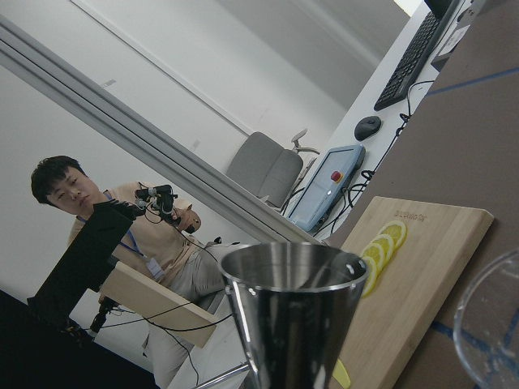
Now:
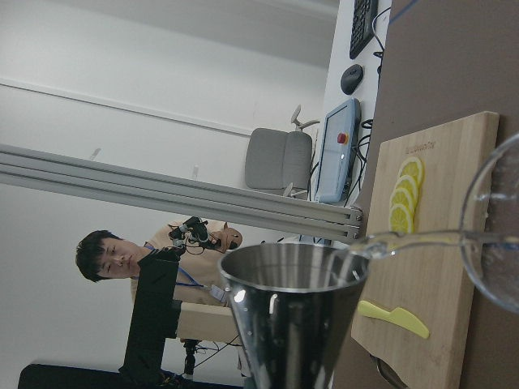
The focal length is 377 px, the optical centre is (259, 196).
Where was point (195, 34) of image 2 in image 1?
[241, 20]
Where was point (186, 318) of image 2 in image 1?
[116, 277]
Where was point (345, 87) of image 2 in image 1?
[357, 132]
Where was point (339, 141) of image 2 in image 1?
[332, 177]
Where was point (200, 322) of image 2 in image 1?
[127, 287]
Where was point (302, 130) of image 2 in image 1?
[298, 152]
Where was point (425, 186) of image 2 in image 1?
[400, 252]
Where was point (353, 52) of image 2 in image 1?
[379, 104]
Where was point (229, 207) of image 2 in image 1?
[212, 192]
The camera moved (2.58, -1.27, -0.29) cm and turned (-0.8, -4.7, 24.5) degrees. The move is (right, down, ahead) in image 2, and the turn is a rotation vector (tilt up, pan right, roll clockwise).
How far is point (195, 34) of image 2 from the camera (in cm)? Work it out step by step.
Same point in image 1: (241, 20)
Lens distortion: small
With the camera's turn undone = (241, 20) rotated by (0.8, 4.7, -24.5) degrees = (199, 32)
Disparity in x = 199 - 195 = 4 px, too small to triangulate
Estimated depth: about 265.4 cm
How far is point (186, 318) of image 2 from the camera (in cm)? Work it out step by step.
Same point in image 1: (116, 277)
Lens distortion: small
With the camera's turn undone = (116, 277) rotated by (0.8, 4.7, -24.5) degrees = (194, 314)
Disparity in x = 194 - 186 = 8 px, too small to triangulate
Estimated depth: about 125.9 cm
